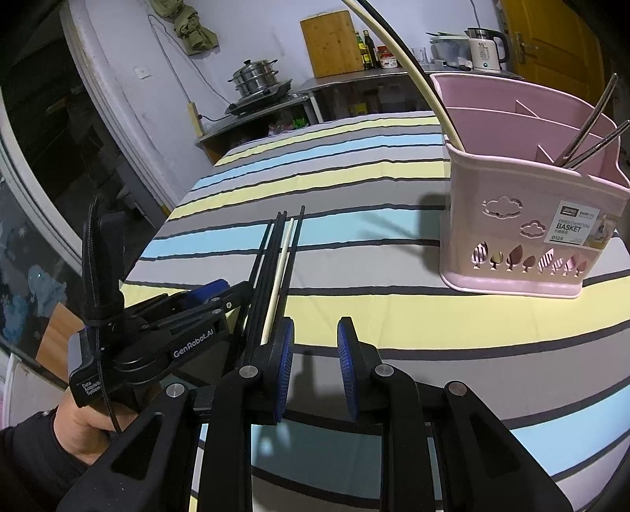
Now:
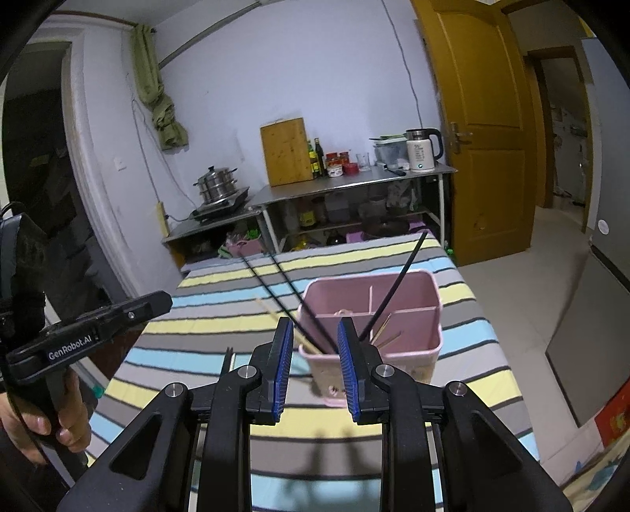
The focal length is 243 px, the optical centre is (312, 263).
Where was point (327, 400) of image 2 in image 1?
[457, 279]
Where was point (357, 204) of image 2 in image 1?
[414, 100]
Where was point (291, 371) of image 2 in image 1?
[386, 235]
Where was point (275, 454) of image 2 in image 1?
hidden
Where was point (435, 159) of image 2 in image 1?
[500, 62]
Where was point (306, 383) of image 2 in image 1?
[414, 253]
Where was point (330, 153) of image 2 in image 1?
[381, 45]
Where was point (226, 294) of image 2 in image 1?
[275, 159]
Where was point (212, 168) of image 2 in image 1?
[248, 62]
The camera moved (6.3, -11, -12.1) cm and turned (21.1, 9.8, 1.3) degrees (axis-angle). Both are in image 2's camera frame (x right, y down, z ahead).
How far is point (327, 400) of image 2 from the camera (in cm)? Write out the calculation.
In image 1: (457, 279)
Lens distortion: too large to triangulate
Depth by eye ~ 28.4 cm
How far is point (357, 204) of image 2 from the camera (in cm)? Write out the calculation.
In image 1: (414, 100)
Lens distortion: too large to triangulate
Depth by eye ~ 162.9 cm
